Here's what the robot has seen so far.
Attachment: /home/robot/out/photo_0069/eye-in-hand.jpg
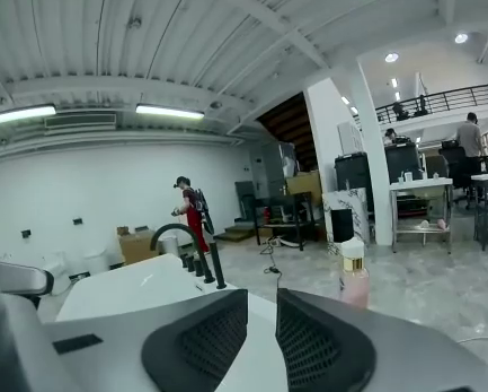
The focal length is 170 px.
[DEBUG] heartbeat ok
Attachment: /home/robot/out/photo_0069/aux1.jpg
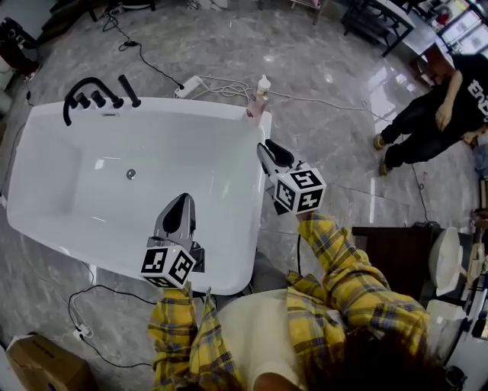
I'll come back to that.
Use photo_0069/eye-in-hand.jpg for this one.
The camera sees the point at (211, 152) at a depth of 4.57 m.
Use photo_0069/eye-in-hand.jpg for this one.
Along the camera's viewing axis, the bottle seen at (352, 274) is 0.23 m out.
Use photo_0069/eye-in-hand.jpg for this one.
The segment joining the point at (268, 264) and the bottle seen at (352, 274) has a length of 2.03 m.
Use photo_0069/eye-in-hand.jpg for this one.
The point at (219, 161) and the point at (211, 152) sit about 0.30 m from each other.
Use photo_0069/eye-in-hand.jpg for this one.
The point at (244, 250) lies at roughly 2.92 m from the camera.
